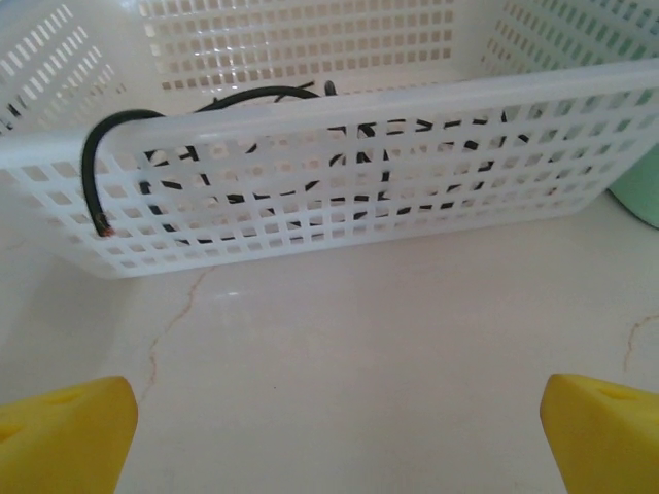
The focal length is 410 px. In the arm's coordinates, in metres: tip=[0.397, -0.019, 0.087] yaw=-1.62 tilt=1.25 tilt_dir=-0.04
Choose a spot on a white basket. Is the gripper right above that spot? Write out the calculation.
White basket: pixel (454, 153)
Spot straight below the gripper: (345, 489)
Gap right in the picture: about 0.047 m
Gap up in the picture: about 0.093 m
Picture right, in the arm's axes = (cos(yaw), sin(yaw)) = (cos(-1.62), sin(-1.62)) = (-0.049, -0.999)
Picture up, in the arm's axes = (-sin(yaw), cos(yaw)) = (0.999, -0.049)
Move = gap right * picture right + gap up * picture up = 0.047 * (-0.049, -0.999) + 0.093 * (0.999, -0.049) = (0.091, -0.052) m
Goal = tip + move = (0.397, -0.019) + (0.091, -0.052) = (0.488, -0.071) m
Length of the move = sqrt(0.091^2 + (-0.052)^2) = 0.105 m
Lined up (within 0.02 m)? 0.105 >= 0.02, so no
